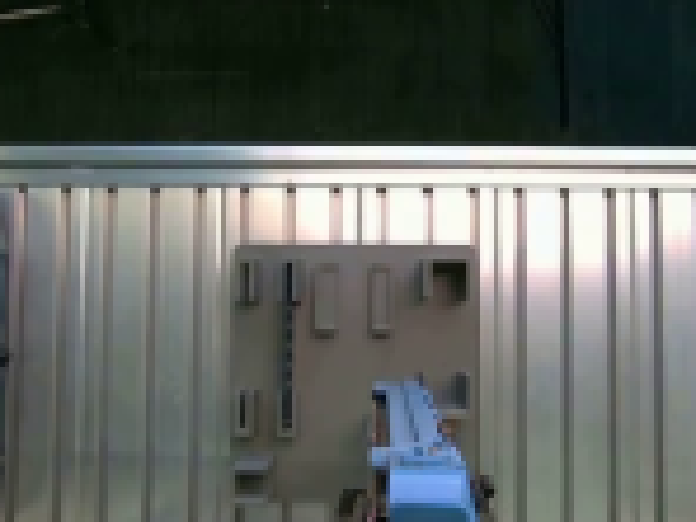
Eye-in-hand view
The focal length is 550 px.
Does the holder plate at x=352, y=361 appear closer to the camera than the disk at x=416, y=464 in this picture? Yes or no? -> No
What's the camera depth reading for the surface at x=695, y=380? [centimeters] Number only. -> 44.9
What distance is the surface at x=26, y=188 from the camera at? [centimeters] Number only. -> 49.6
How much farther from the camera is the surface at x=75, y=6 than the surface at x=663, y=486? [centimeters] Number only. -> 76.0
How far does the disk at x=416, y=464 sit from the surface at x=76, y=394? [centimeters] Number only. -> 42.2
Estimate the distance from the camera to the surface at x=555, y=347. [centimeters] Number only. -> 45.9
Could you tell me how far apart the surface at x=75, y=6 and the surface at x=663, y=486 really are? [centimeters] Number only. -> 135.2
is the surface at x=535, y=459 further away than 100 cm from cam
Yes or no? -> No
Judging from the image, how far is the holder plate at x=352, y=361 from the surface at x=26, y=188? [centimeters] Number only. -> 32.4
